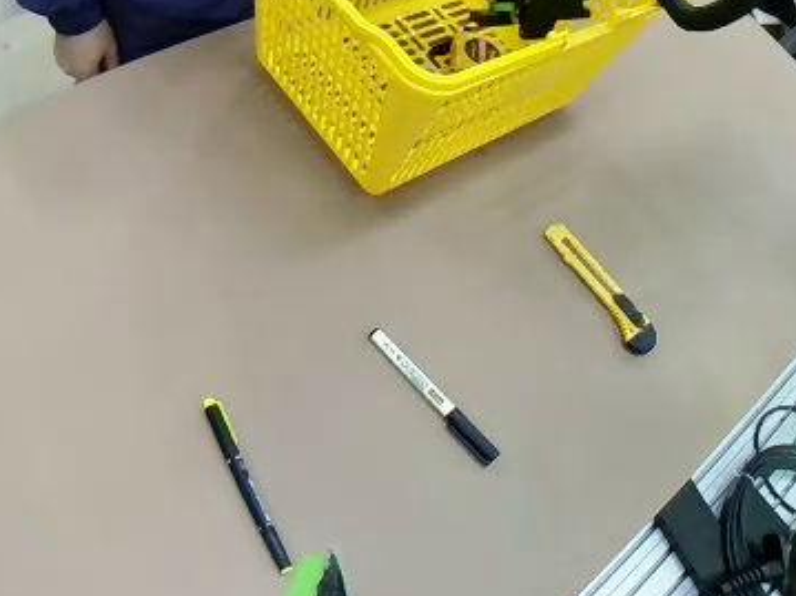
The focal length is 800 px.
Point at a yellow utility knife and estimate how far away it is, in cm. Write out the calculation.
Location: (635, 326)
Opposite edges: (558, 225), (648, 349)
Apparent size = sqrt((648 - 558)**2 + (349 - 225)**2) = 153 px
True size ~ 14.1 cm
Depth = focal length * true size / apparent size = 800 * 14.1 / 153 = 73.7 cm
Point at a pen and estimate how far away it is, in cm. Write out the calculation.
Location: (457, 424)
Opposite edges: (373, 331), (491, 460)
Apparent size = sqrt((491 - 373)**2 + (460 - 331)**2) = 175 px
True size ~ 13.5 cm
Depth = focal length * true size / apparent size = 800 * 13.5 / 175 = 61.7 cm
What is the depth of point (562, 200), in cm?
77.1
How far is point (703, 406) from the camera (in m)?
0.720
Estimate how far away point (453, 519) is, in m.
0.578
